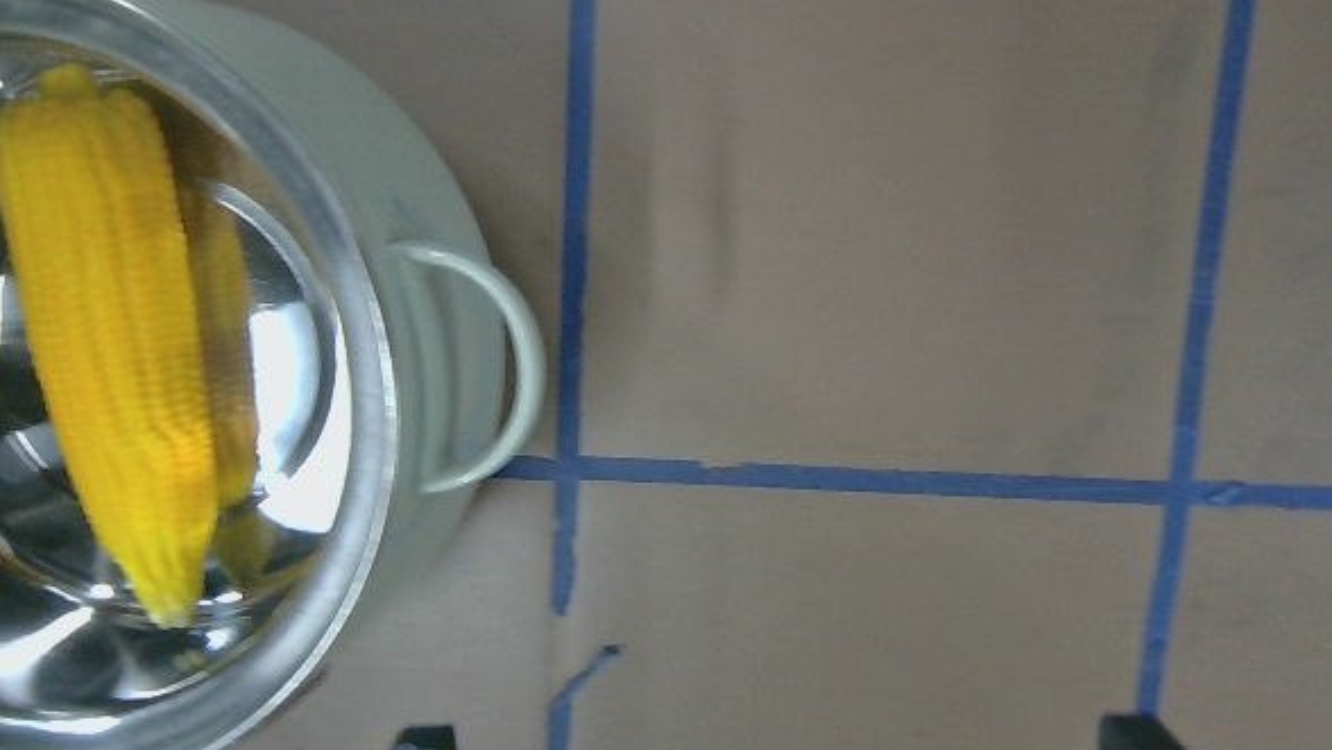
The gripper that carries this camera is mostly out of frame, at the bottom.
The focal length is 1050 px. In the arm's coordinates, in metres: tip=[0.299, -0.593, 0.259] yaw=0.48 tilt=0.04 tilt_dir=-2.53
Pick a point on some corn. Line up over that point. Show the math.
Corn: at (82, 159)
Where the gripper would land: (754, 440)
Offset right in the image ≈ -0.200 m
Offset up in the image ≈ 0.107 m
Image right, in the arm's axes = (cos(yaw), sin(yaw)) = (cos(0.48), sin(0.48)) = (0.887, 0.462)
Image up, in the arm's axes = (-sin(yaw), cos(yaw)) = (-0.462, 0.887)
Move = offset right × image right + offset up × image up = -0.200 × (0.887, 0.462) + 0.107 × (-0.462, 0.887) = (-0.227, 0.003) m
Target = tip + move = (0.299, -0.593) + (-0.227, 0.003) = (0.072, -0.590) m
Length of the move = √((-0.227)² + 0.003²) = 0.227 m
Lined up before moving (within 0.02 m)? 0.227 ≥ 0.02, so no
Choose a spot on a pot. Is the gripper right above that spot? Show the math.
Pot: at (383, 307)
Where the gripper would land: (754, 440)
Offset right in the image ≈ -0.096 m
Offset up in the image ≈ 0.062 m
Image right, in the arm's axes = (cos(yaw), sin(yaw)) = (cos(0.48), sin(0.48)) = (0.887, 0.462)
Image up, in the arm's axes = (-sin(yaw), cos(yaw)) = (-0.462, 0.887)
Move = offset right × image right + offset up × image up = -0.096 × (0.887, 0.462) + 0.062 × (-0.462, 0.887) = (-0.114, 0.011) m
Target = tip + move = (0.299, -0.593) + (-0.114, 0.011) = (0.185, -0.582) m
Length of the move = √((-0.114)² + 0.011²) = 0.115 m
Lined up (within 0.02 m)? 0.115 ≥ 0.02, so no
